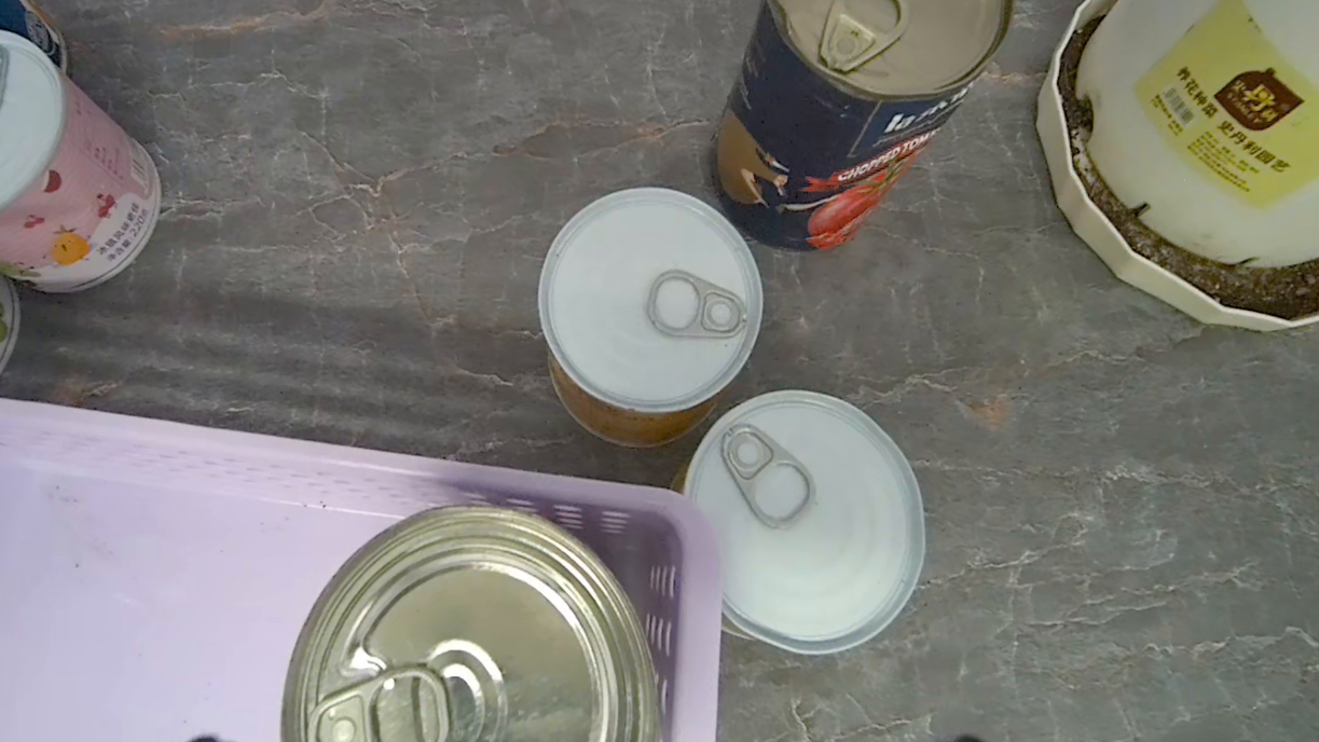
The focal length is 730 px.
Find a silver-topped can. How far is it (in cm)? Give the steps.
Location: (473, 675)
Endpoints: (283, 721), (657, 721)
Size in pixels = 657 - 283 = 374 px
Real size ≈ 8.4 cm
Distance = focal length × real size / size in pixels = 730 × 8.4 / 374 = 16.4 cm
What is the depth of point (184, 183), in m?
0.320
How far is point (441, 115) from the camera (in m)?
0.328
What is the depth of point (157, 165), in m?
0.322
